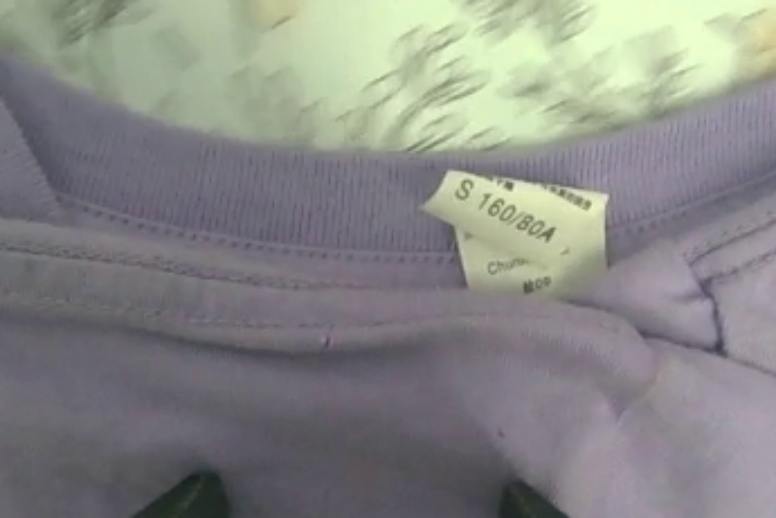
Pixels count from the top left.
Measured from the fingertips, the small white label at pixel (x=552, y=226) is 5.6cm away.
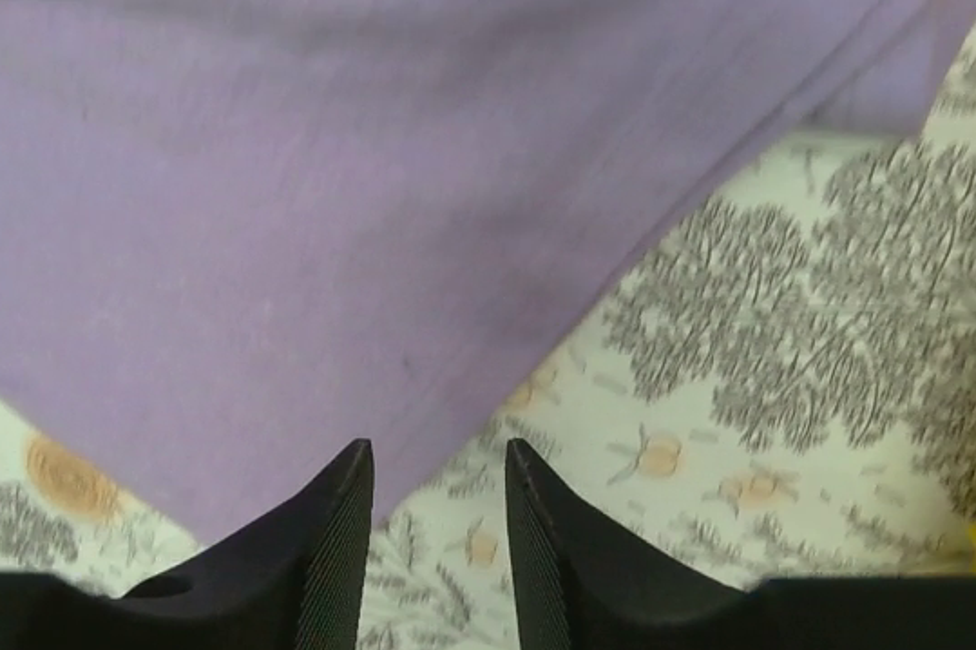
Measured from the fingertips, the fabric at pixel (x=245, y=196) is 10.2cm away.
